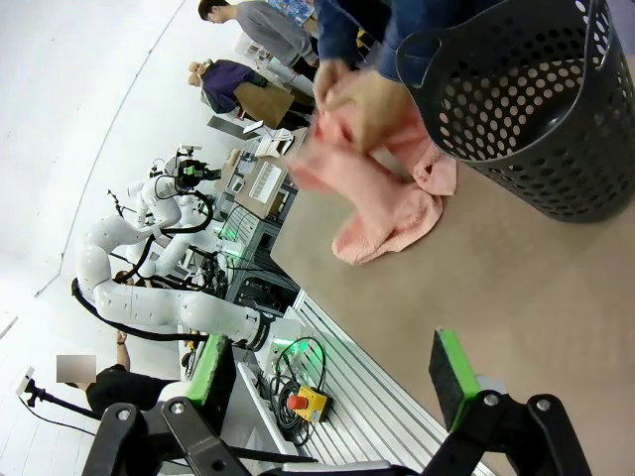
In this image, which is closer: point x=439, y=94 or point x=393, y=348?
That would be point x=439, y=94.
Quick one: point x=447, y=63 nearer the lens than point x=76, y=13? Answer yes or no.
yes
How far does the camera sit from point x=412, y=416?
I'd say 64.5 cm.
